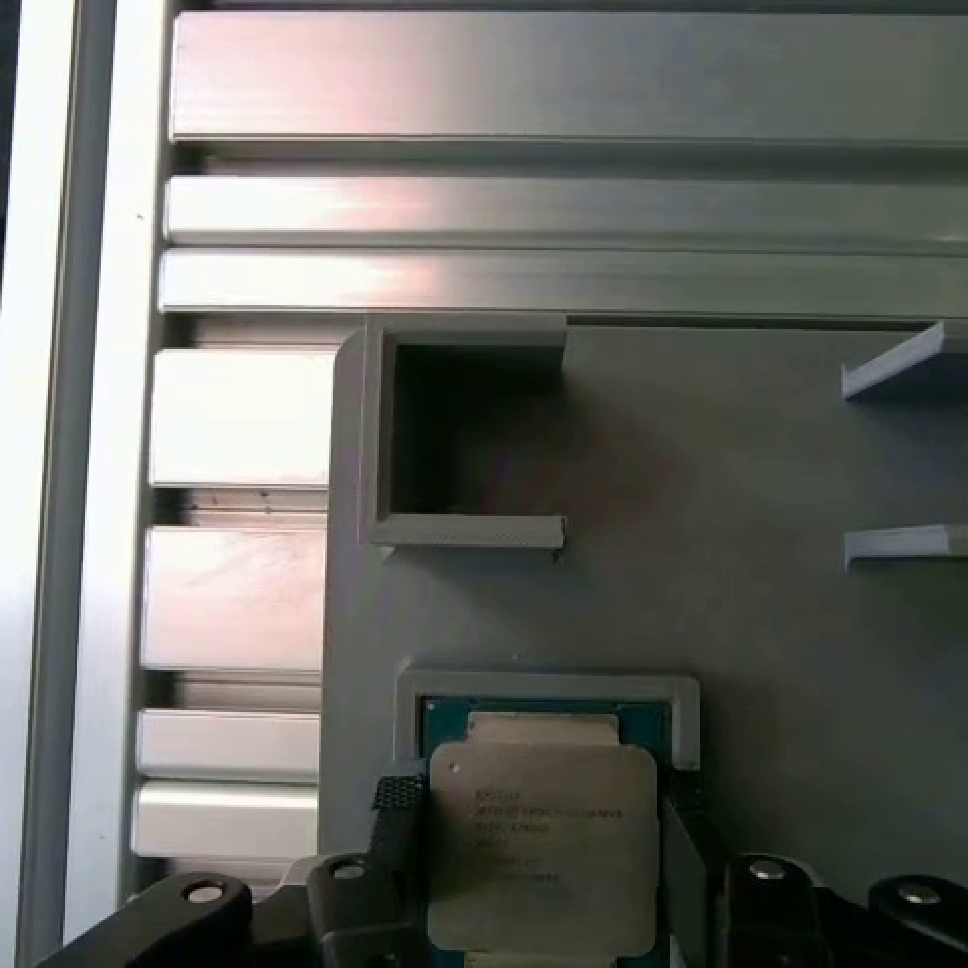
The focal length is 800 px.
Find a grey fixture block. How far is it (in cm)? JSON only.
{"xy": [448, 378], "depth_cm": 15.6}
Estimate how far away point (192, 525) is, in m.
0.178
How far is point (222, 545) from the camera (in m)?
0.176
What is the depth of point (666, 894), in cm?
14.3
